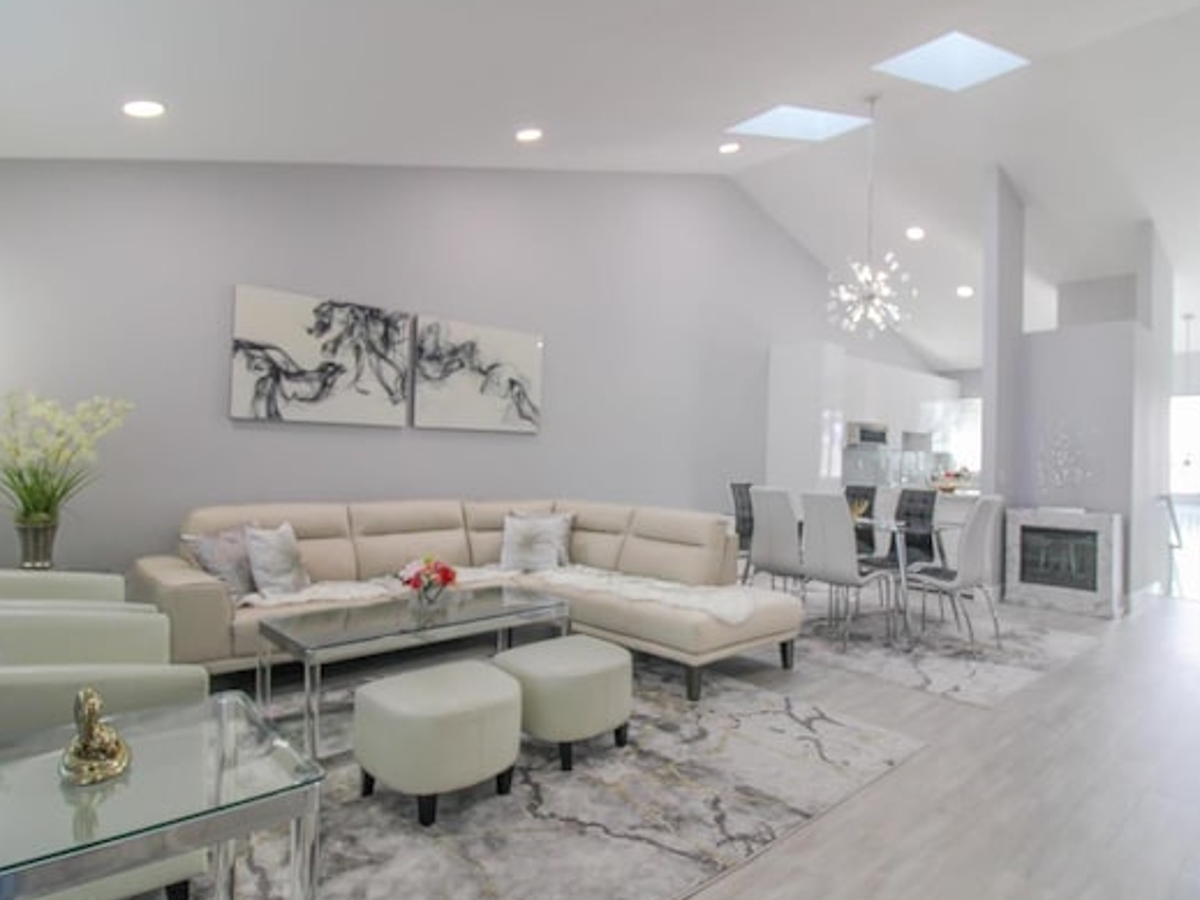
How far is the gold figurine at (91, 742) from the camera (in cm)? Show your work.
Opposite edges: (92, 688), (92, 785)
Actual size ≈ 19.6 cm
Size in the image = 785 - 688 = 97 px
Focal length ≈ 690 px
Depth = focal length × actual size / size in the image = 690 × 19.6 / 97 = 139.4 cm
